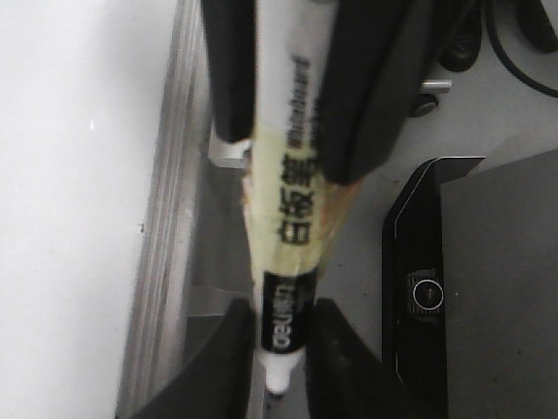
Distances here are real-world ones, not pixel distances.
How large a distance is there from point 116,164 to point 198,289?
0.178 ft

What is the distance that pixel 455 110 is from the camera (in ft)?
3.706

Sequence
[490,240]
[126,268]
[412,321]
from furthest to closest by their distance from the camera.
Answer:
1. [412,321]
2. [490,240]
3. [126,268]

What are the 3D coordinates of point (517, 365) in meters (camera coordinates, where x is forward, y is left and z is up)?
(0.568, -0.281, -0.183)

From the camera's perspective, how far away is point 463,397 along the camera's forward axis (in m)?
0.685

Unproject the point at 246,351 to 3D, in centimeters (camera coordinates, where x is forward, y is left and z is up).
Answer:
(9.0, 0.6, -2.6)

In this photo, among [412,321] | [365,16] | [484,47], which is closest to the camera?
[365,16]

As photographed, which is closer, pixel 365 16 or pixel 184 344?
pixel 365 16

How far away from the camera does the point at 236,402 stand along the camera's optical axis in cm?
7.5

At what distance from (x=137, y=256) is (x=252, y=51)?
0.119 meters

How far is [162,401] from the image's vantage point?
72 mm

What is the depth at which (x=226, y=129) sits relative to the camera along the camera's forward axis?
7.7cm

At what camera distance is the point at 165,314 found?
17.4 cm

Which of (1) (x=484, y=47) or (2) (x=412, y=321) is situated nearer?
(2) (x=412, y=321)

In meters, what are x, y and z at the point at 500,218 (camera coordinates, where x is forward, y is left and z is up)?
(0.659, -0.305, -0.012)

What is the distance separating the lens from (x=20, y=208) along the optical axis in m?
0.152

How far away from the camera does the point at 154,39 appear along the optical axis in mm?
187

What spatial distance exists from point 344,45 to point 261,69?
0.012m

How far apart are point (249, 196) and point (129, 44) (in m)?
0.123

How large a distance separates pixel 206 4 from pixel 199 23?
139 millimetres

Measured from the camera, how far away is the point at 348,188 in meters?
0.083

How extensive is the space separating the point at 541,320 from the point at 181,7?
525 mm

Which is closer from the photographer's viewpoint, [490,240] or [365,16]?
[365,16]
